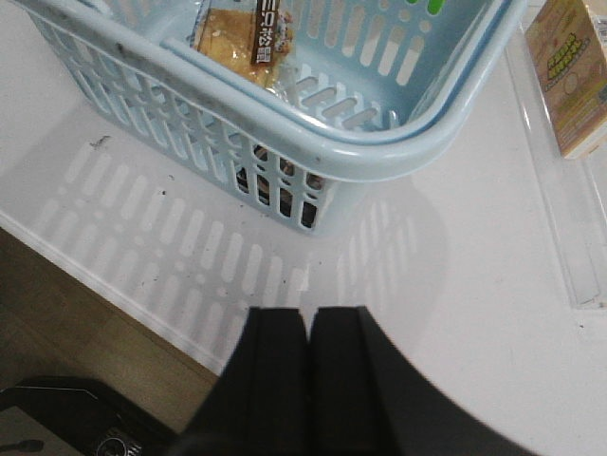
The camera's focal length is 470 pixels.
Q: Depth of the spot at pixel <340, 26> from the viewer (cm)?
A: 41.6 centimeters
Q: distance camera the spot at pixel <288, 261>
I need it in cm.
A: 38.1 centimeters
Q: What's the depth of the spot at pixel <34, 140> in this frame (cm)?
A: 40.4 centimeters
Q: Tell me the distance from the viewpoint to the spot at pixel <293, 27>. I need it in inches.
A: 17.6 inches
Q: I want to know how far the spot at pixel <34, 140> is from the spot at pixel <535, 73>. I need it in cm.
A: 48.2 centimeters
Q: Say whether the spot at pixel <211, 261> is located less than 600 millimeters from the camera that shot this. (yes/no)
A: Yes
